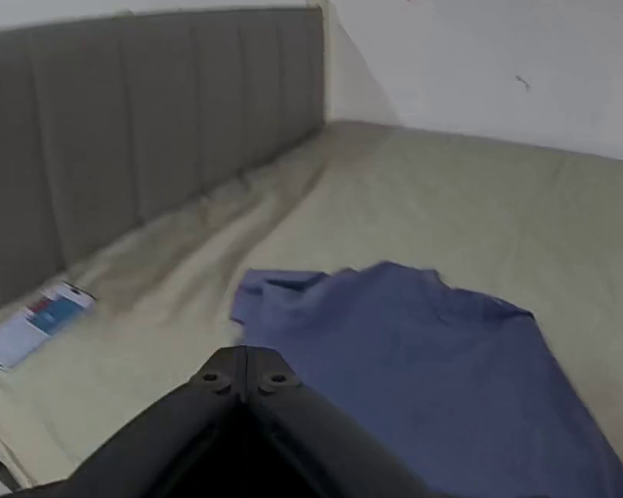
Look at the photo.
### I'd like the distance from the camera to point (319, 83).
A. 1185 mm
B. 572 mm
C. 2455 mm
A.

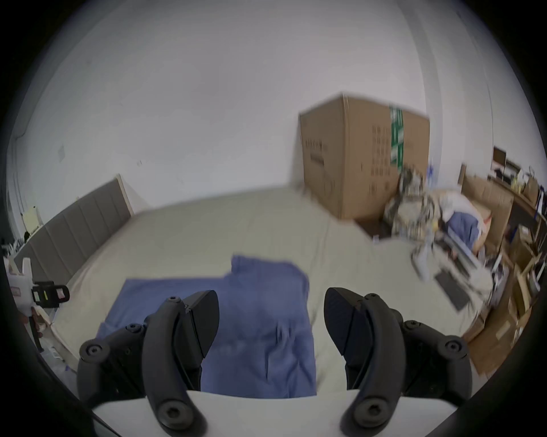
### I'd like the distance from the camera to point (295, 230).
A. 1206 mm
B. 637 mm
B.

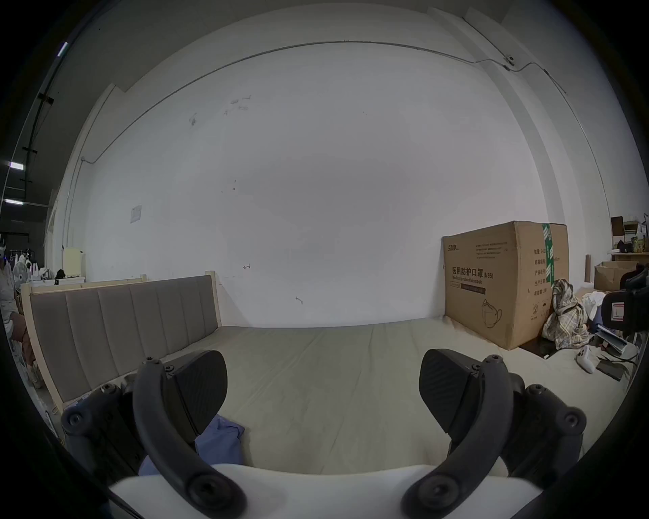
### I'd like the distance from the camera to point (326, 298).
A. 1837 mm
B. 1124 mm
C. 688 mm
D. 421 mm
B.

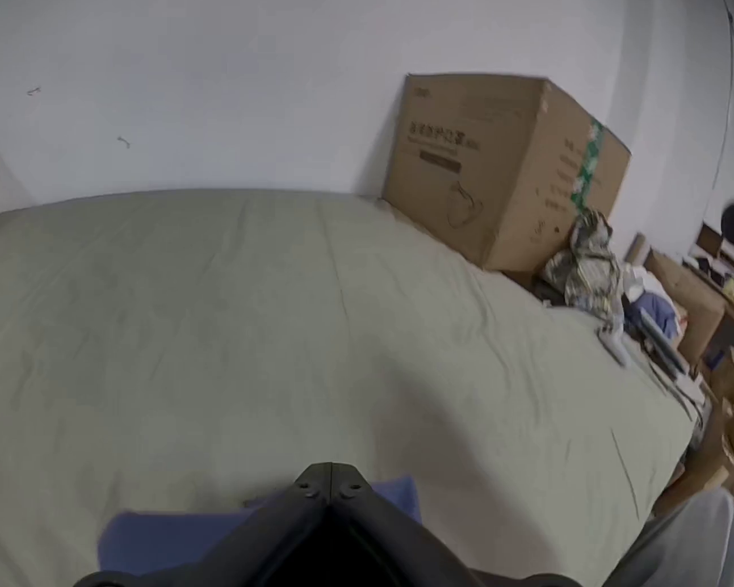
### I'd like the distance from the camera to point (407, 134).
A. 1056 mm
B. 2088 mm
A.

